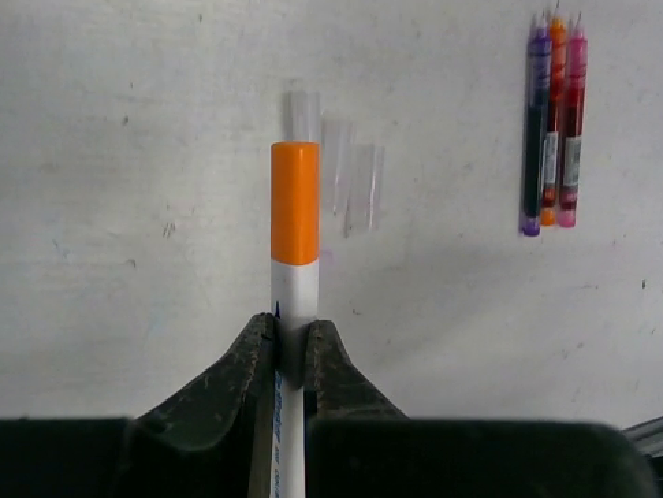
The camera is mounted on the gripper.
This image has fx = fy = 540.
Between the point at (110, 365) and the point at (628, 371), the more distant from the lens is the point at (628, 371).
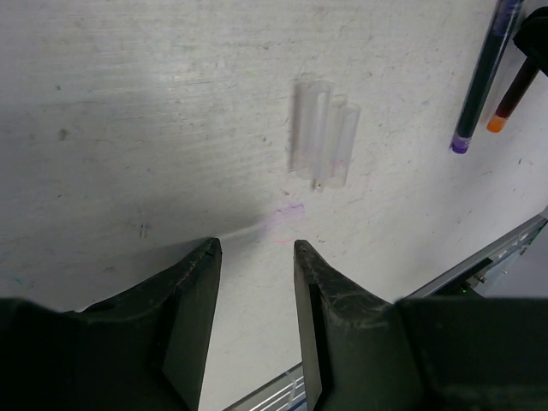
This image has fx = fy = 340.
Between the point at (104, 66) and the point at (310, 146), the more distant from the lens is the point at (310, 146).
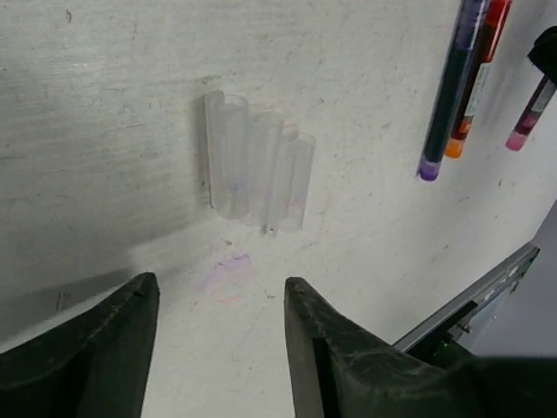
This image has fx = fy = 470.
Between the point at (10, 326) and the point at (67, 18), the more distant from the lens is the point at (10, 326).
